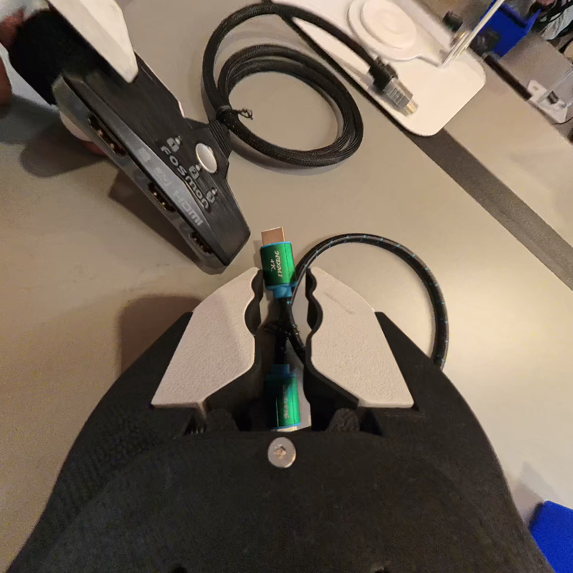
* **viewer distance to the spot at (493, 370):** 18.2 cm
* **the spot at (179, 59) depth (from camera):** 18.9 cm
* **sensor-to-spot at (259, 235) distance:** 16.8 cm
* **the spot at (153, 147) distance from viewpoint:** 10.0 cm
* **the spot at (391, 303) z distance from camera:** 17.8 cm
